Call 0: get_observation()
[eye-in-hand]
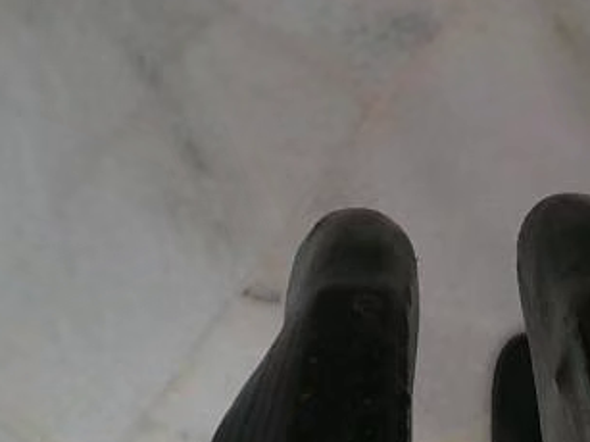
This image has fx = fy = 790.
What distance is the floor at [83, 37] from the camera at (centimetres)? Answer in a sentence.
Seen from the camera, the floor at [83, 37] lies at a depth of 68.4 centimeters.
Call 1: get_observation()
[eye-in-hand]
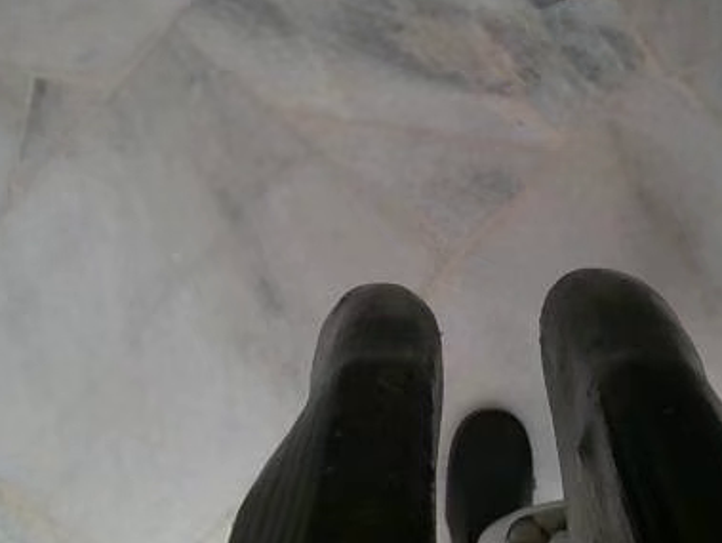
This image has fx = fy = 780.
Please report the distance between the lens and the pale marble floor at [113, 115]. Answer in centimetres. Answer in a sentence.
In camera coordinates, the pale marble floor at [113, 115] has a depth of 68.2 centimeters.
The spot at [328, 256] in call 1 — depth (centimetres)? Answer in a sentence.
The camera's distance to the spot at [328, 256] in call 1 comes out to 65.6 centimeters.
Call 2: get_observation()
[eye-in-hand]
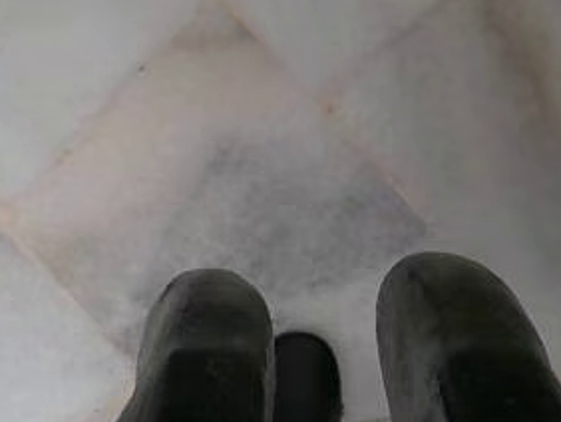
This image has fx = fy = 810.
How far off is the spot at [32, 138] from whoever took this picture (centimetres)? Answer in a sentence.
The spot at [32, 138] has a depth from the camera of 64.5 centimeters.
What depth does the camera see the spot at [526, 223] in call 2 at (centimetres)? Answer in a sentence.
The range from the camera to the spot at [526, 223] in call 2 is 65.2 centimeters.
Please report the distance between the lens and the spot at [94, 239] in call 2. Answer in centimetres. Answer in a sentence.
By my estimate, the spot at [94, 239] in call 2 is 64.2 centimeters from the camera.
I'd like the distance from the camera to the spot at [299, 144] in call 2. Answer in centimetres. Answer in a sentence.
Looking through the camera, the spot at [299, 144] in call 2 is about 64.8 centimeters away.
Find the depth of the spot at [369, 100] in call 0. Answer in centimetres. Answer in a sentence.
The spot at [369, 100] in call 0 is at a depth of 64.8 centimeters.
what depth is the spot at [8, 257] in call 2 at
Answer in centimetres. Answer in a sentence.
The z-distance from the camera to the spot at [8, 257] in call 2 is 64.0 centimeters.
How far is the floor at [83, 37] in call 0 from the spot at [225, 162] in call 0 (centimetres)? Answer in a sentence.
In the real scene, the floor at [83, 37] in call 0 and the spot at [225, 162] in call 0 are separated by 15.9 centimeters, point to point.
